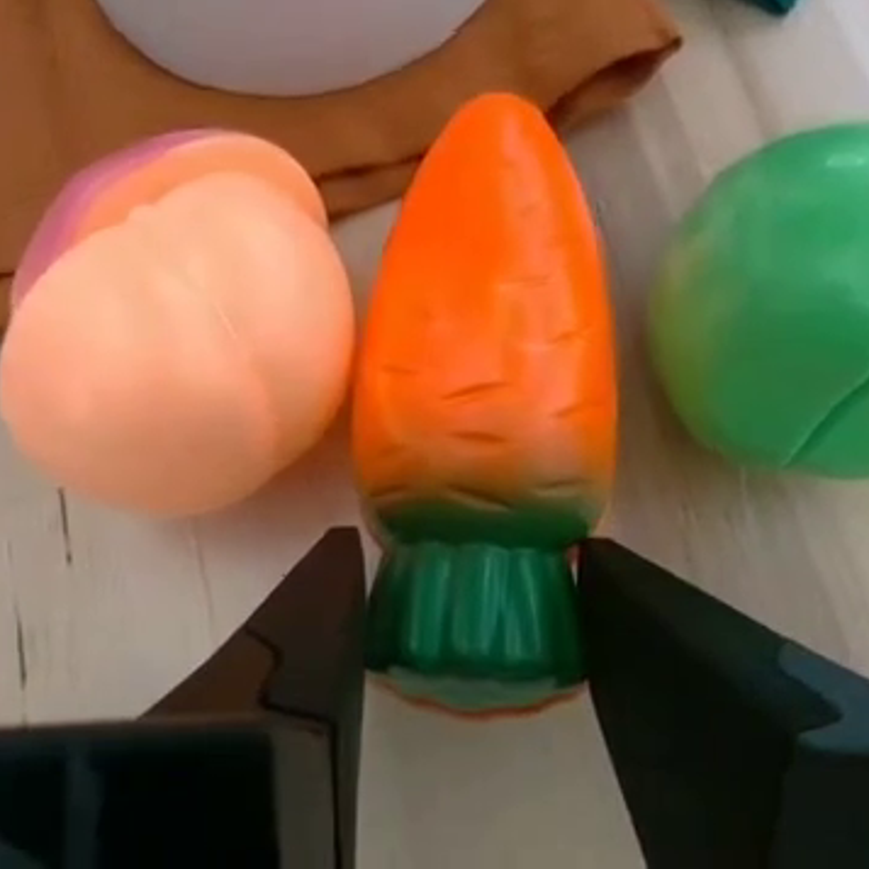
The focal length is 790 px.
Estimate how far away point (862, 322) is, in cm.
9.3
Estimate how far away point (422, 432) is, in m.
0.100
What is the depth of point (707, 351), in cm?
10.6
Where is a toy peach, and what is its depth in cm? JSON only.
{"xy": [181, 322], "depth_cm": 9.6}
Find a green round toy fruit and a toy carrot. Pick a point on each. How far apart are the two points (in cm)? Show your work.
Green round toy fruit: at (853, 300), depth ≈ 9.3 cm
Toy carrot: at (480, 380), depth ≈ 9.9 cm
Gap in the image plane ≈ 4.5 cm
Depth gap = 9.9 - 9.3 = 0.6 cm
Straight-line distance = sqrt(gap in the image plane^2 + depth gap^2) = sqrt(4.5^2 + 0.6^2) = 4.5 cm
